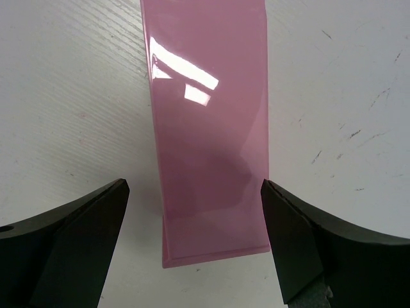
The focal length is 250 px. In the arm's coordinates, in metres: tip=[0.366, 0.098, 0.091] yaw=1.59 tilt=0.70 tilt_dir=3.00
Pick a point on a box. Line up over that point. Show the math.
Box: pixel (208, 128)
Going straight down, the gripper lands at: (193, 181)
Gap right in the image ≈ 0.009 m
Gap up in the image ≈ 0.033 m
Image right, in the arm's axes = (cos(yaw), sin(yaw)) = (cos(1.59), sin(1.59)) = (-0.019, 1.000)
Image up, in the arm's axes = (-sin(yaw), cos(yaw)) = (-1.000, -0.019)
Move = gap right × image right + gap up × image up = 0.009 × (-0.019, 1.000) + 0.033 × (-1.000, -0.019) = (-0.033, 0.008) m
Goal = tip + move = (0.366, 0.098) + (-0.033, 0.008) = (0.333, 0.106) m
Distance to move = √((-0.033)² + 0.008²) = 0.034 m
Lined up to begin with (within 0.02 m)? 0.034 ≥ 0.02, so no
